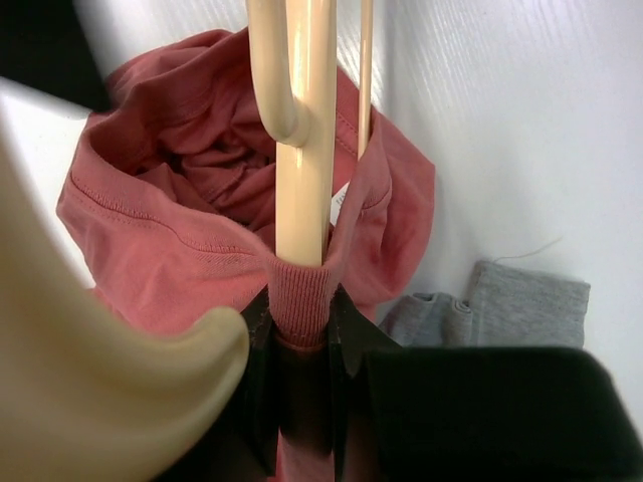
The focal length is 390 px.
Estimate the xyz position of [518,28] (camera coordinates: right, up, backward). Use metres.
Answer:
(0.108, 0.118, -0.217)

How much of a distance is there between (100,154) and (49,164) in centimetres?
14.1

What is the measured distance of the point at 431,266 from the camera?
25.8cm

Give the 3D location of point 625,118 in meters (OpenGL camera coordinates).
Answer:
(0.167, 0.068, -0.218)

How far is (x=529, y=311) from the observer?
0.773ft

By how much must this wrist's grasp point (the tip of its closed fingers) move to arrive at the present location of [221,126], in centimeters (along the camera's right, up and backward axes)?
(-5.0, 8.2, -6.6)

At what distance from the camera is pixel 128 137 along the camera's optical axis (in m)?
0.202

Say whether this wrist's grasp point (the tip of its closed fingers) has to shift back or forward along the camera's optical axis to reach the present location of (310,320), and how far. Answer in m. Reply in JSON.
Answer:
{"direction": "back", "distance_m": 0.050}

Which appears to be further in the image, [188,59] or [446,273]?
[446,273]

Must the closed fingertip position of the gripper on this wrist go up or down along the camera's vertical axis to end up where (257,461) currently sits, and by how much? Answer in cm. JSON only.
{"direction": "down", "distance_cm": 2.9}

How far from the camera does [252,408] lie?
0.251ft

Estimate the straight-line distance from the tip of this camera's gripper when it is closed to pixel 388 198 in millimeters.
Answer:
62

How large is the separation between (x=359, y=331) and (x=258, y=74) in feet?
0.196

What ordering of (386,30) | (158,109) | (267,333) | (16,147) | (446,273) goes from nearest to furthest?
(267,333)
(158,109)
(386,30)
(446,273)
(16,147)

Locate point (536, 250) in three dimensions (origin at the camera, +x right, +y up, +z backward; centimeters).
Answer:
(13.1, -0.6, -24.3)

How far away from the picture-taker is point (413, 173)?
19.5 centimetres

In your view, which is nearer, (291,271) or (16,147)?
(291,271)

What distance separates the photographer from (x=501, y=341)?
0.802 feet

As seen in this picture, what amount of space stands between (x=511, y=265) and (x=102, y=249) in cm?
22.8

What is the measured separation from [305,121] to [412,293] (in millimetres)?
195

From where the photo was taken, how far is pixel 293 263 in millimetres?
100

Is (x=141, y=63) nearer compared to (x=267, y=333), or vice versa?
(x=267, y=333)

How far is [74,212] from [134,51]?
147 millimetres

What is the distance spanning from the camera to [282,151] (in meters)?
0.095

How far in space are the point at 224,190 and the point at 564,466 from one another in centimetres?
21.2

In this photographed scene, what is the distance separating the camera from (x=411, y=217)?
18.8 cm

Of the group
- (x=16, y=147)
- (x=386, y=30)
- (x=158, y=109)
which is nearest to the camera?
(x=158, y=109)
